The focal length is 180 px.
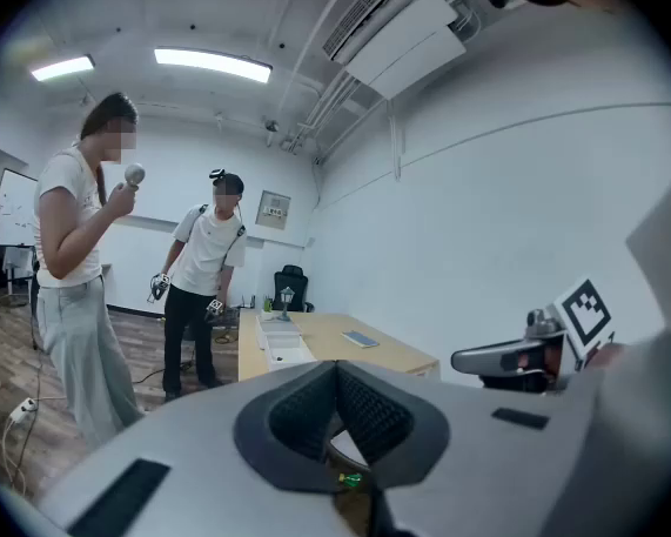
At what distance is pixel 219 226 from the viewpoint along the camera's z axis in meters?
1.062

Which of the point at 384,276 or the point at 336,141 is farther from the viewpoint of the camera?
the point at 336,141

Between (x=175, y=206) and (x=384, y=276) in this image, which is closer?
(x=384, y=276)

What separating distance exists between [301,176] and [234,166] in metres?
1.099

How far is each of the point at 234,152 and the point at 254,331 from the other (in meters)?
2.813

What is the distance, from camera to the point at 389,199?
4.839 feet

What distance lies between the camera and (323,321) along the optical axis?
4.475 feet

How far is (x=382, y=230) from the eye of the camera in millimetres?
1514

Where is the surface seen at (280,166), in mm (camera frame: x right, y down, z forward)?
(-909, -1701, 2633)

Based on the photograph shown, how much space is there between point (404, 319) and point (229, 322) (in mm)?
2360

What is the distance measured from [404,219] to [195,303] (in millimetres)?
1721

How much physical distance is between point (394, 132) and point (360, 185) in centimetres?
66.6

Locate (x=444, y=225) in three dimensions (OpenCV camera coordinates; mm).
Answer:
(697, -278, 1017)

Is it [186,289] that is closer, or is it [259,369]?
[259,369]

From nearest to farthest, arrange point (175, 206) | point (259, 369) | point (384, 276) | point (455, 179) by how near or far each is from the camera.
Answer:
point (259, 369) < point (455, 179) < point (384, 276) < point (175, 206)

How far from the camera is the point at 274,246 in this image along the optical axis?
8.868 feet

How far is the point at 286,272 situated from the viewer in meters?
2.608

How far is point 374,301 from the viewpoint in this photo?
1.476 meters

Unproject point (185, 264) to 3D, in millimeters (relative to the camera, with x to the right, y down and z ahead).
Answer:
(-1025, -26, 993)

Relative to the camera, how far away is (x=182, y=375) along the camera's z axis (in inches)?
46.02

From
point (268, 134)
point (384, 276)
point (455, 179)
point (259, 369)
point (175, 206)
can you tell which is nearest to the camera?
point (259, 369)

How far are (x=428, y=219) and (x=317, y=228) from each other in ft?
6.237

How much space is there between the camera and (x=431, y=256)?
1.074 m
